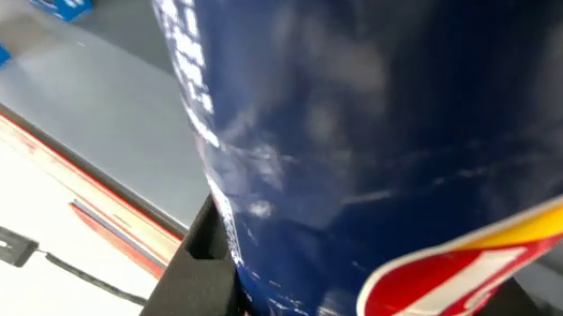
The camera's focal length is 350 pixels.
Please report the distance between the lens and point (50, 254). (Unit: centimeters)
119.8 centimeters.
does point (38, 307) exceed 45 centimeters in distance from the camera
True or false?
True.
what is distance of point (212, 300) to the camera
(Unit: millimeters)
76 millimeters.
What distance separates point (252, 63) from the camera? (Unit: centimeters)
4.1 centimeters.
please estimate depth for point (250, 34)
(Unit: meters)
0.038 meters.
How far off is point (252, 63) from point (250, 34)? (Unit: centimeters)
0.3 centimeters.
